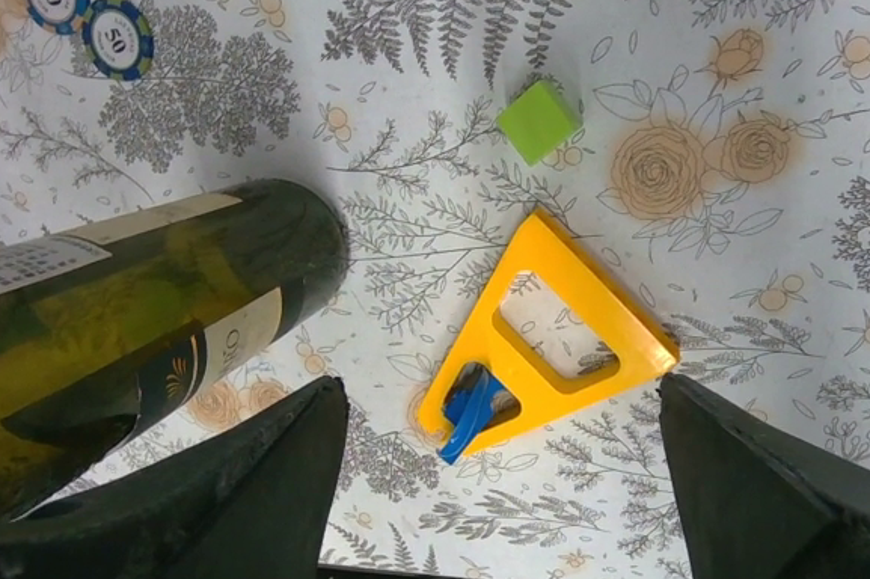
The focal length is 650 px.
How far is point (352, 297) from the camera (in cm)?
34.5
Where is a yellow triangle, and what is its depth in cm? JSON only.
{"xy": [540, 251], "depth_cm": 29.6}
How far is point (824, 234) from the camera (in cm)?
27.9
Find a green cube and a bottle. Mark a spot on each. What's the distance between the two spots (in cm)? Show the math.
Green cube: pixel (537, 122), depth ≈ 26.9 cm
Bottle: pixel (39, 344), depth ≈ 17.6 cm
Difference across the image ≈ 16.5 cm
Depth difference = 26.9 - 17.6 = 9.3 cm
Straight-line distance = √(difference across the image² + depth difference²) = √(16.5² + 9.3²) = 18.9 cm
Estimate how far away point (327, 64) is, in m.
0.306
